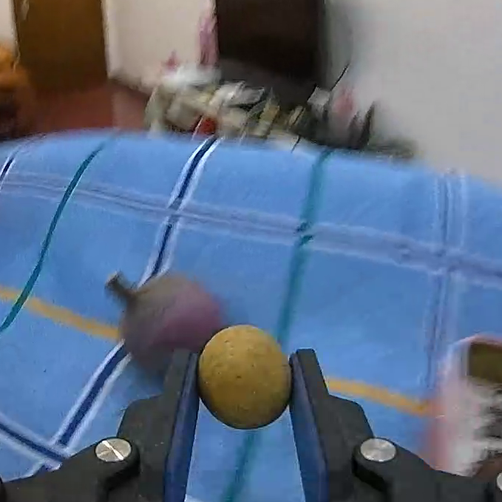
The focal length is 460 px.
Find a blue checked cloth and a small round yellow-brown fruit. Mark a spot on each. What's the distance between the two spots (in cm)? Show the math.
Blue checked cloth: at (367, 269), depth: about 23.3 cm
Small round yellow-brown fruit: at (244, 387), depth: about 10.5 cm
Offset in the image plane: about 7.0 cm
Depth offset = 23.3 - 10.5 = 12.8 cm
Distance = sqrt(offset in the image plane^2 + depth offset^2) = sqrt(7.0^2 + 12.8^2) = 14.6 cm
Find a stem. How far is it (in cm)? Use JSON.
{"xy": [119, 287], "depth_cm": 19.4}
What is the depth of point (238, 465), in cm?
17.0
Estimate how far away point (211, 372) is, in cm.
10.8
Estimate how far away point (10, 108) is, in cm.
282.2
